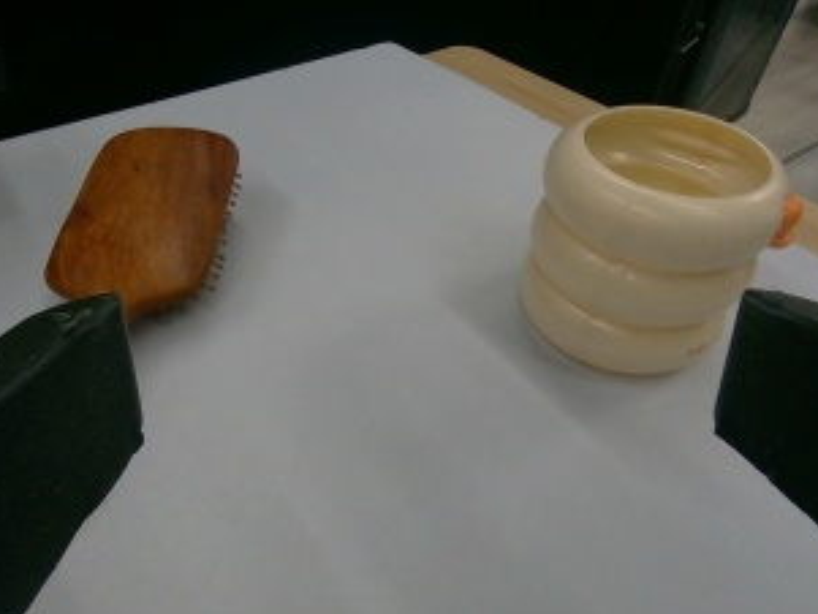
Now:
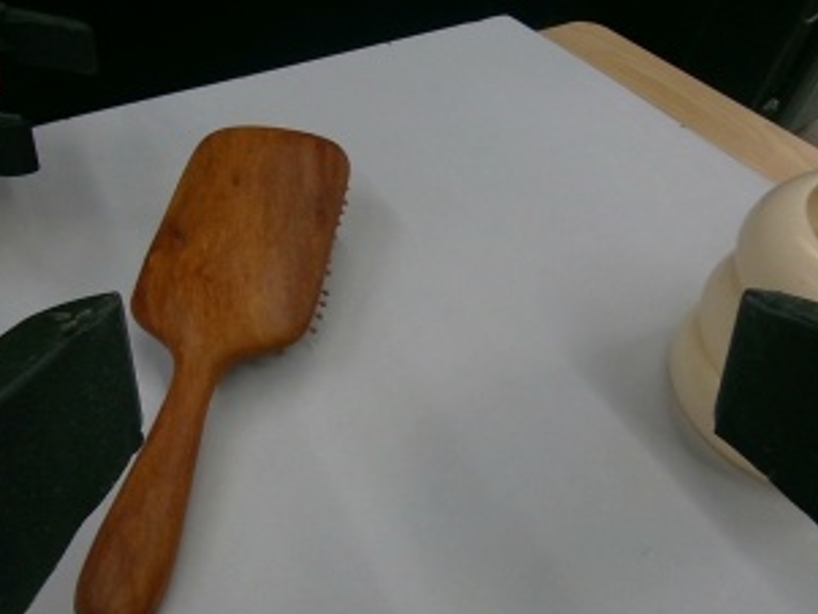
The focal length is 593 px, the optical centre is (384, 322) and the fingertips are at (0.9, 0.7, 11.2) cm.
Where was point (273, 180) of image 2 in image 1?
[169, 165]
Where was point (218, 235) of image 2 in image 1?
[121, 210]
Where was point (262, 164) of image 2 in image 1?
[159, 154]
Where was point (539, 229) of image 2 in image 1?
[413, 202]
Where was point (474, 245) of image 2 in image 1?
[356, 217]
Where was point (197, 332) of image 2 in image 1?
[103, 288]
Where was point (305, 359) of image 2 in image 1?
[206, 316]
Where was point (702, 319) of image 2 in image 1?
[535, 252]
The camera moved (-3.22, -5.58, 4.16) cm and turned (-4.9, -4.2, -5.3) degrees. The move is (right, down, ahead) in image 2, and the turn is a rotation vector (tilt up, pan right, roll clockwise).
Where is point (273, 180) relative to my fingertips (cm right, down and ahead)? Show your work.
In image 1: (169, 165)
Lens distortion: small
Without the rotation = (169, 165) rotated by (4.9, 4.2, 5.3) degrees = (229, 96)
Shift in y = 96 − 180 = -84 px
Pixels from centre = 96 − 322 = -226 px
Depth = (focal length × move down − pixels from centre × move ahead) / shift = (593 × (-5.58) − (-226) × 4.16) / (-84) = (-3308.94 − (-940.16)) / (-84) = -2368.78 / (-84) = 28.2 cm
Right of the camera = (x − centre x) × depth / focal length = (273 − 384) × 28.2 / 593 = -5.3 cm
Down from the camera = (y − centre y) × depth / focal length = (180 − 322) × 28.2 / 593 = -6.8 cm
Offset = (right, down, depth) − fingertips = (-5.3, -6.8, 28.2) − (0.9, 0.7, 11.2) = (-6.2, -7.5, 17.0) cm
Between the fingers? no
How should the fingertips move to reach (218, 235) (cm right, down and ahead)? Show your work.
In image 1: (121, 210)
Lens distortion: small
Without the rotation = (121, 210) rotated by (4.9, 4.2, 5.3) degrees = (180, 139)
Shift in y = 139 − 235 = -96 px
Pixels from centre = 139 − 322 = -183 px
Depth = (focal length × move down − pixels from centre × move ahead) / shift = (593 × (-5.58) − (-183) × 4.16) / (-96) = (-3308.94 − (-761.28)) / (-96) = -2547.66 / (-96) = 26.5 cm
Right of the camera = (x − centre x) × depth / focal length = (218 − 384) × 26.5 / 593 = -7.4 cm
Down from the camera = (y − centre y) × depth / focal length = (235 − 322) × 26.5 / 593 = -3.9 cm
Offset = (right, down, depth) − fingertips = (-7.4, -3.9, 26.5) − (0.9, 0.7, 11.2) = (-8.3, -4.6, 15.3) cm
Between the fingers? no
